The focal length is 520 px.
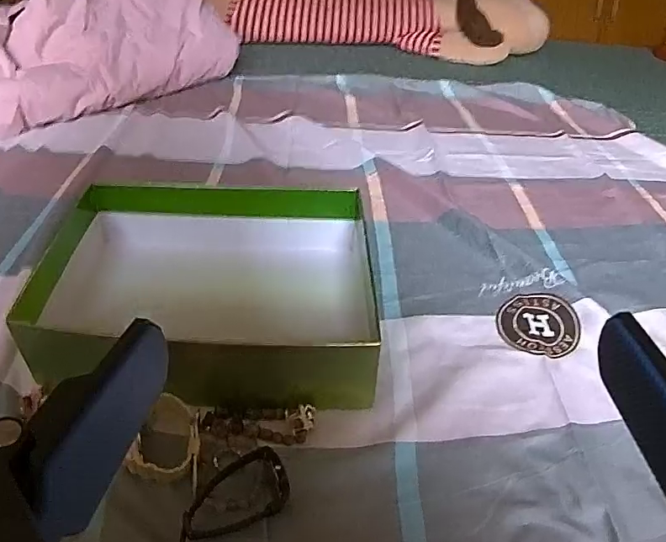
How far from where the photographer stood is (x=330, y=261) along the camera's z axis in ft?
1.702

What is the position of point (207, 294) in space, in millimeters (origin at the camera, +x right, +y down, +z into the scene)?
(-116, 25, 473)

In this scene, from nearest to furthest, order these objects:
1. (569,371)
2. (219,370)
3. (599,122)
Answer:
(219,370) < (569,371) < (599,122)

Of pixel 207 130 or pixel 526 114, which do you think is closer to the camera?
pixel 207 130

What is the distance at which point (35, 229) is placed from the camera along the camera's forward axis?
1.740 ft

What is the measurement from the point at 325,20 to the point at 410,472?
42.88 inches

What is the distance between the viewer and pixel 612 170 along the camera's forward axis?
69.1 cm

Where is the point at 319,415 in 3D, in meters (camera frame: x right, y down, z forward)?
(-0.011, 0.108, 0.377)

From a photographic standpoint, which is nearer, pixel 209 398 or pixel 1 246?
pixel 209 398

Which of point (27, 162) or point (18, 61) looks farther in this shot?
point (18, 61)

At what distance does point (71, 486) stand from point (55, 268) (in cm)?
38.6

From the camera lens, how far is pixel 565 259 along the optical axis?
52.3cm

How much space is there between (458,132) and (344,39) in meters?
0.539

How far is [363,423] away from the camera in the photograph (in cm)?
37.2

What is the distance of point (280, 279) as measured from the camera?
49.5cm

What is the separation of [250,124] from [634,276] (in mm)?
580

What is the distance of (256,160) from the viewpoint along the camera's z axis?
2.229ft

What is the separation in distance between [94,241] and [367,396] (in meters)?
0.311

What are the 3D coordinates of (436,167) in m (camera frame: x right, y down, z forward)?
(0.139, -0.139, 0.680)

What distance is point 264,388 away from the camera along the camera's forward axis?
360 millimetres

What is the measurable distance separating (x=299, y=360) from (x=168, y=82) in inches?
26.75

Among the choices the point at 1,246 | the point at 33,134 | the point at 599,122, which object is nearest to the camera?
the point at 1,246

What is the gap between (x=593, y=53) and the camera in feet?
4.234
